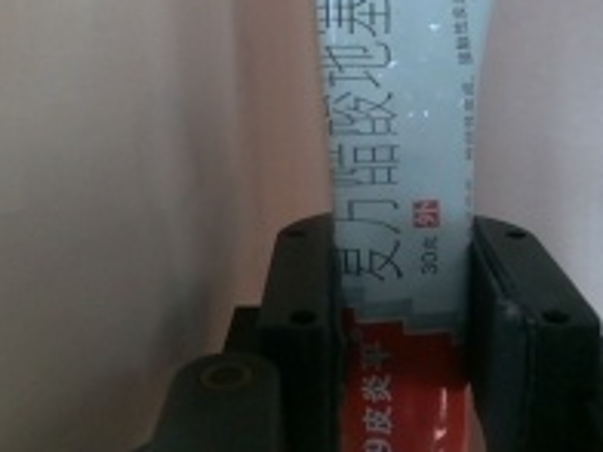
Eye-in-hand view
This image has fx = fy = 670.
From the camera, how far is the tube? Answer N/A if you can't see it.

9.6 centimeters

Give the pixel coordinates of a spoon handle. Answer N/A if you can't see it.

N/A

